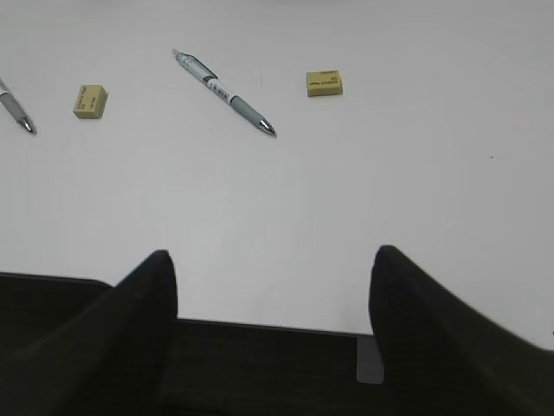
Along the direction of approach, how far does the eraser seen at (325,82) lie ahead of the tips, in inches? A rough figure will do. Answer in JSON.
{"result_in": 12}

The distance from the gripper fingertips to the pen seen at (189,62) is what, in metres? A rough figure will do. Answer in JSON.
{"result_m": 0.35}

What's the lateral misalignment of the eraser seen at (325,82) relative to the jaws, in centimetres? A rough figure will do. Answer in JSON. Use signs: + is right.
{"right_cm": 6}

